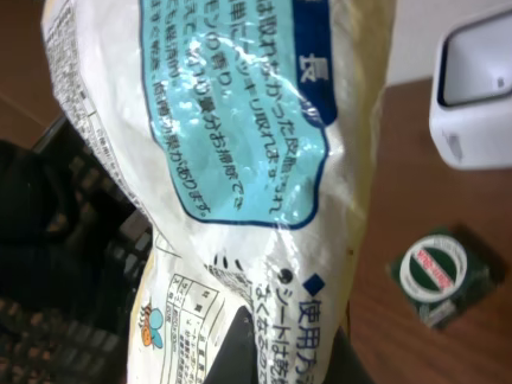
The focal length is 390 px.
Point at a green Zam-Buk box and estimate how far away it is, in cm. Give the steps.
Location: (441, 275)
Opposite edges: (417, 241), (465, 307)
Size in pixels = √((465 - 417)² + (307 - 241)²) = 82 px
Physical size ≈ 6.4 cm
Distance = focal length × physical size / size in pixels = 390 × 6.4 / 82 = 30.4 cm
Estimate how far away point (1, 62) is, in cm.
78.5
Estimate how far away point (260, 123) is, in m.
0.07
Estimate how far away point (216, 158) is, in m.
0.07
